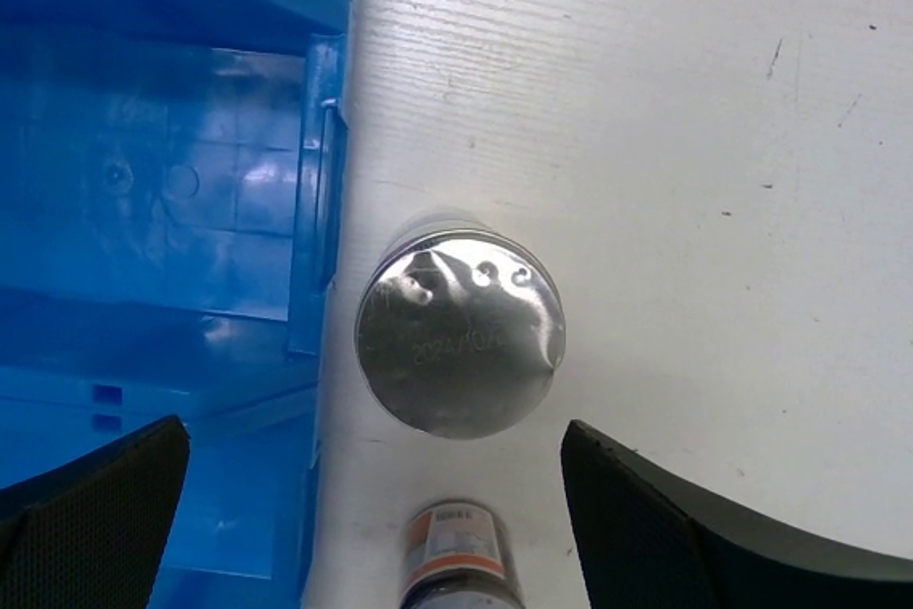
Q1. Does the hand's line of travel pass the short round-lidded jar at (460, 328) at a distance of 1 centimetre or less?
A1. no

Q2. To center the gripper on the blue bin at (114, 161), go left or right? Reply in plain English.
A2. The lateral correction needed for the blue bin at (114, 161) is to the left.

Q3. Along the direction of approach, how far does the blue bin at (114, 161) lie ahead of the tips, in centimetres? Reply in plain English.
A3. In the pointing direction, the distance still to close between the jaws and the blue bin at (114, 161) is 18.3 centimetres.

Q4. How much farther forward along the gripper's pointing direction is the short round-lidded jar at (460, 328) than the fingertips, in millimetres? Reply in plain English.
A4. Moving straight along its axis, the tool tip reaches the level of the short round-lidded jar at (460, 328) after 31 millimetres.

